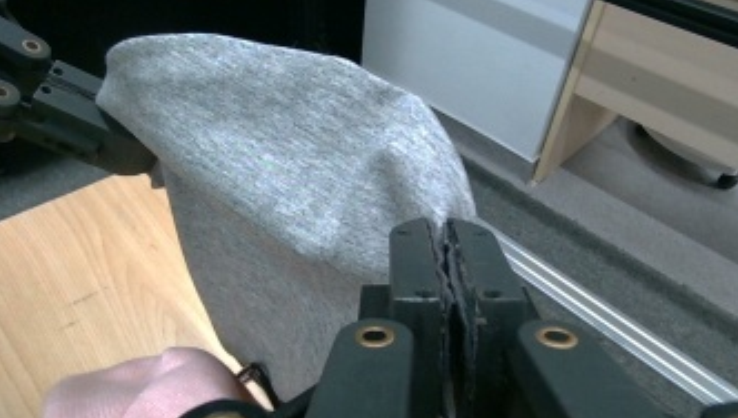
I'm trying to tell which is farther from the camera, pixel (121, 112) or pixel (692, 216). Pixel (692, 216)
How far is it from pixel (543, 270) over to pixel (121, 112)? 4.0ft
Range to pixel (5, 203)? 4.5ft
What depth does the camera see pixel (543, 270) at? 4.0ft
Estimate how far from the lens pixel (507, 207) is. 4.6ft
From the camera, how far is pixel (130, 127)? 0.6ft
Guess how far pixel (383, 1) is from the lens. 5.3ft
